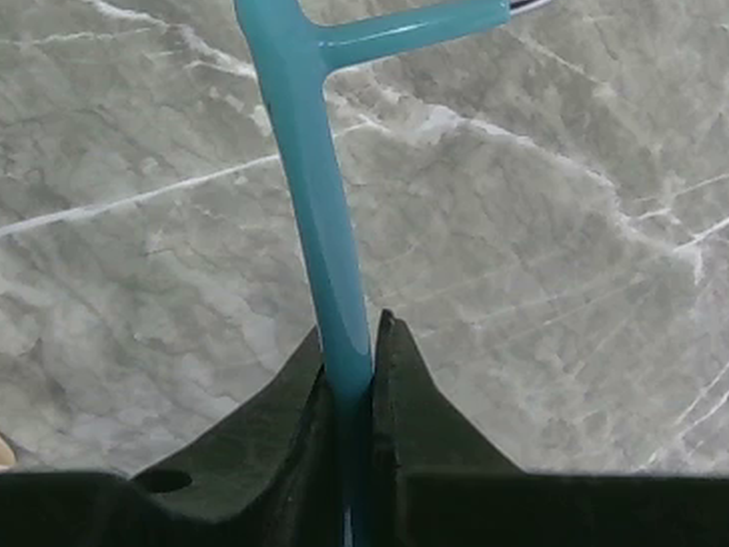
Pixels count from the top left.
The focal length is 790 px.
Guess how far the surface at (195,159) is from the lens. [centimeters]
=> 22.2cm.
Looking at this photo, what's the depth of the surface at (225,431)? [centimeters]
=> 9.2cm.
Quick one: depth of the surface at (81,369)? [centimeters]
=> 23.4cm.
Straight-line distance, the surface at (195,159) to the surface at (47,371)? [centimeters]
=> 7.5cm.
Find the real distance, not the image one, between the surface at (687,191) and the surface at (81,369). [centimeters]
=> 22.9cm.
